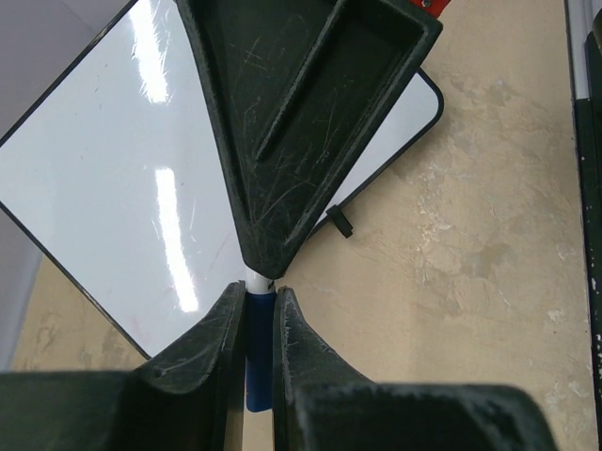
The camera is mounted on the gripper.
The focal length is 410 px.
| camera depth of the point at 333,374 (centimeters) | 7 |
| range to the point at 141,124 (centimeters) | 41 |
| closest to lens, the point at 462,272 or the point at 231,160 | point at 231,160 |
